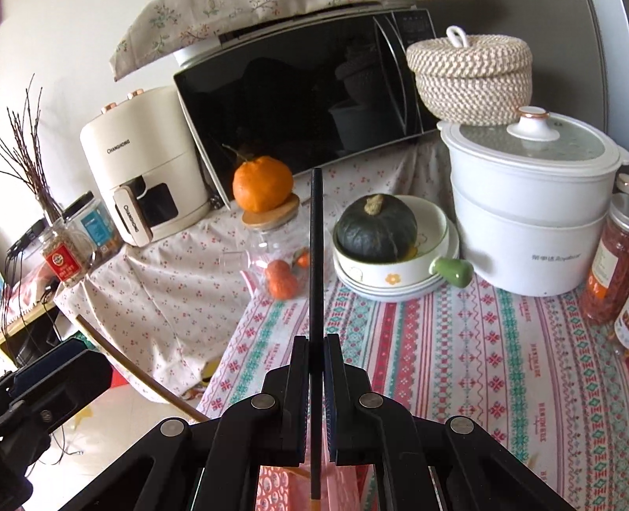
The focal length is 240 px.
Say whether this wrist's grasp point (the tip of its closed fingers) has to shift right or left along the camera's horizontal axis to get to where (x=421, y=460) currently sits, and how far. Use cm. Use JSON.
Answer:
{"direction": "right", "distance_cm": 2.4}

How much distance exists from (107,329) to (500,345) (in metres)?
0.759

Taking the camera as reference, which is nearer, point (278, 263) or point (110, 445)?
point (278, 263)

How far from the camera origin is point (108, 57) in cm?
48.2

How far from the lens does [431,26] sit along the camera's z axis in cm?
36.4

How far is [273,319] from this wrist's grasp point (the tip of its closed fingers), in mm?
289

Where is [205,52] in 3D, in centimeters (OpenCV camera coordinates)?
(-16.7, -32.1, 32.9)

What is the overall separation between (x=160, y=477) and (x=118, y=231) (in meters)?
0.678

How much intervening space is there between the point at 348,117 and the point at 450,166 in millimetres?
272

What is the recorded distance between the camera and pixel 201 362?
58.3 cm

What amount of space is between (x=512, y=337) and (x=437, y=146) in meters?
0.435

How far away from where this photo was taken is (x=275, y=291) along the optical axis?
42.6 cm

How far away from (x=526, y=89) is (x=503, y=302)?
0.266 meters

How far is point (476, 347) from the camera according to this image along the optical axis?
0.913 ft

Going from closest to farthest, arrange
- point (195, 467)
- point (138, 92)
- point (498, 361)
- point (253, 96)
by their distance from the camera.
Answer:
1. point (195, 467)
2. point (498, 361)
3. point (253, 96)
4. point (138, 92)

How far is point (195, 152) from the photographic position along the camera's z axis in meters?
0.533

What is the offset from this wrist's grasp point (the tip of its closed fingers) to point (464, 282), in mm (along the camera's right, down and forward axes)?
(159, -17, 156)

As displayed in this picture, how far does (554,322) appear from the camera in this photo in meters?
0.253

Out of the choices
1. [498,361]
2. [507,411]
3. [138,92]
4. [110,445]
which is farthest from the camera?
[110,445]

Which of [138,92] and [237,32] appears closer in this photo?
[237,32]

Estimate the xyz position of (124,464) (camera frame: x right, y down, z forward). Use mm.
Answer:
(-46, 48, 46)

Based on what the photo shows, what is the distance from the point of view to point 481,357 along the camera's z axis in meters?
0.266

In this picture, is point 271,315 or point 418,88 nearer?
point 418,88

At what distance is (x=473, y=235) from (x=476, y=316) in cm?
9.8

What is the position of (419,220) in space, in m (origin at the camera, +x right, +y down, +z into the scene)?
(0.138, -0.058, 0.367)

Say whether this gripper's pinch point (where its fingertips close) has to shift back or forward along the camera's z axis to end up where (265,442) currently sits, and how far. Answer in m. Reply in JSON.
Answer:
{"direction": "back", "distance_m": 0.062}

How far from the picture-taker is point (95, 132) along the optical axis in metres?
0.390
